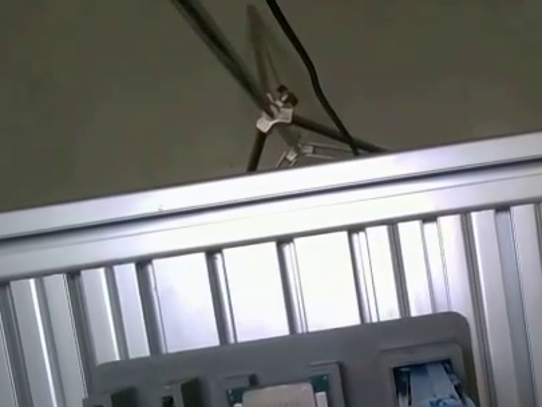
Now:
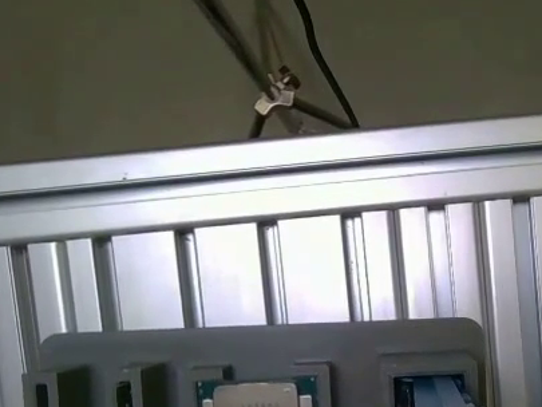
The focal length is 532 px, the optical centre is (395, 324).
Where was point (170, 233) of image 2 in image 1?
[202, 254]
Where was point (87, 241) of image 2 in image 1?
[131, 265]
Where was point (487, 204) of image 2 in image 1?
[473, 214]
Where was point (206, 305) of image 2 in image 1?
[236, 315]
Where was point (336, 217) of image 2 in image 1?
[343, 233]
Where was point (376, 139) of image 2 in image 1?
[373, 164]
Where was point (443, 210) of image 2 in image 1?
[436, 222]
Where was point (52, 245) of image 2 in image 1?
[102, 270]
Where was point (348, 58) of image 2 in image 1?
[342, 71]
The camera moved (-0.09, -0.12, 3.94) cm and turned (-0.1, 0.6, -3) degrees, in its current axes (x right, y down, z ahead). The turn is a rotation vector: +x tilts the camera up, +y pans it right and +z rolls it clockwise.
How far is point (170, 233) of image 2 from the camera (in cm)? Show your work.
In image 1: (202, 254)
Lens distortion: small
With the camera's turn undone = (202, 254) rotated by (0.1, -0.6, 3) degrees = (200, 243)
Shift in x = 200 − 170 = 30 px
Pixels from centre = 200 − 395 = -195 px
Depth = (focal length × move right − pixels from centre × move ahead) / shift = (532 × (-0.09) − (-195) × 3.94) / 30 = (-47.88 − (-768.3)) / 30 = 720.42 / 30 = 24.0 cm
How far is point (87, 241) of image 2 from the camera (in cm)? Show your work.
In image 1: (131, 265)
Lens distortion: small
With the camera's turn undone = (131, 265) rotated by (0.1, -0.6, 3) degrees = (127, 250)
Shift in x = 127 − 87 = 40 px
Pixels from centre = 127 − 395 = -268 px
Depth = (focal length × move right − pixels from centre × move ahead) / shift = (532 × (-0.09) − (-268) × 3.94) / 40 = (-47.88 − (-1055.92)) / 40 = 1008.04 / 40 = 25.2 cm
